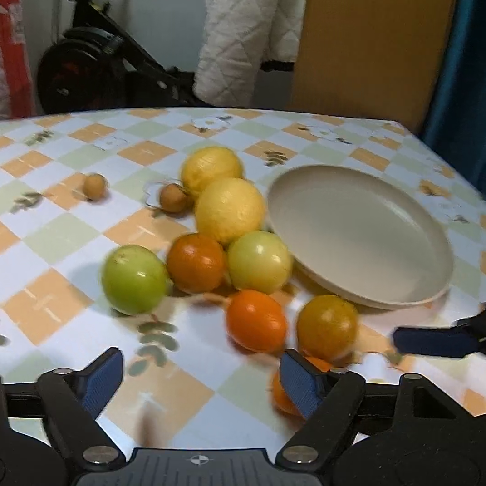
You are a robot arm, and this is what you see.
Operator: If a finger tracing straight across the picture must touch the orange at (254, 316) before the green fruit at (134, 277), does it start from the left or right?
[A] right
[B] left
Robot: A
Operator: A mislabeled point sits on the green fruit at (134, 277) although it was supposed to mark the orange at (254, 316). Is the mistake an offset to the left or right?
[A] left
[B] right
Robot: A
